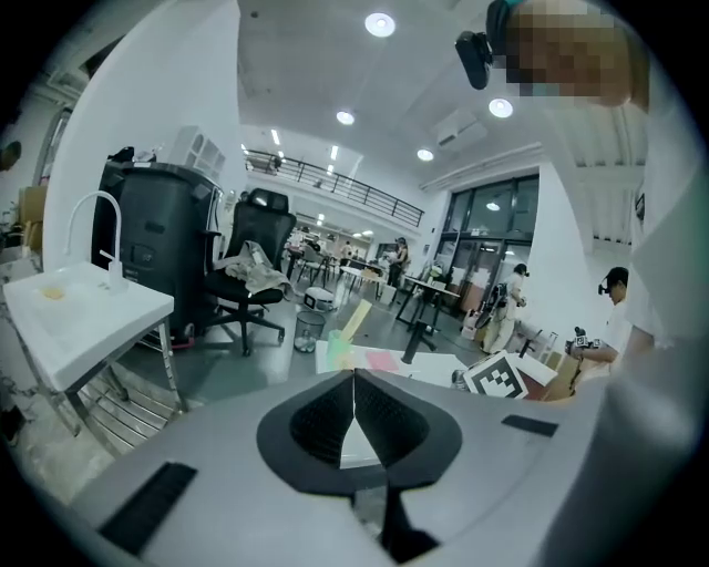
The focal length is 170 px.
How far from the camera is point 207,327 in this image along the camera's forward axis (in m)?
0.995

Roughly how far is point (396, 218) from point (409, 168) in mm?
2234

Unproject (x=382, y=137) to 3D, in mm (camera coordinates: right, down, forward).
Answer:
(996, -5193, 4754)

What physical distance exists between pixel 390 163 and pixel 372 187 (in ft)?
4.383

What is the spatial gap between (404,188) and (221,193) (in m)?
7.066

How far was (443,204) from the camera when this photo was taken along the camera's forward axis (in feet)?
18.275

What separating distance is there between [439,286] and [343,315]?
151.6cm

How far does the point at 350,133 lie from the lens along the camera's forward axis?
4816 millimetres

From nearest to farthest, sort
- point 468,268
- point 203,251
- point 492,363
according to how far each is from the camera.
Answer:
point 492,363, point 203,251, point 468,268

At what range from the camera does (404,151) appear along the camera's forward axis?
16.629ft

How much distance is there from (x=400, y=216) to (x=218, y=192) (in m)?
6.646

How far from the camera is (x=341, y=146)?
5.433 m

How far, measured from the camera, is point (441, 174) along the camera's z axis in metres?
5.565

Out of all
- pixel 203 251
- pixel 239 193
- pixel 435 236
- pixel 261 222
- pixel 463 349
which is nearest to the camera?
pixel 203 251

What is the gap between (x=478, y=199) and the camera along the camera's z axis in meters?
4.533

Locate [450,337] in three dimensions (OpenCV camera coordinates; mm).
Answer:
(1831, 1012, 2871)

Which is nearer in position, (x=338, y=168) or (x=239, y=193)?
(x=239, y=193)

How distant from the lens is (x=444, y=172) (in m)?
5.361

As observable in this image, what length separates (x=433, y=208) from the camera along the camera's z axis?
238.62 inches

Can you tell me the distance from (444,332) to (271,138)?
885.1 cm

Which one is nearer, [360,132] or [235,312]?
[235,312]

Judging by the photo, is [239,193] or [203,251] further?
[239,193]

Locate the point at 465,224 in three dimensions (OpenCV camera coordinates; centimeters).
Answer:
(375.0, -203.6, 486.1)
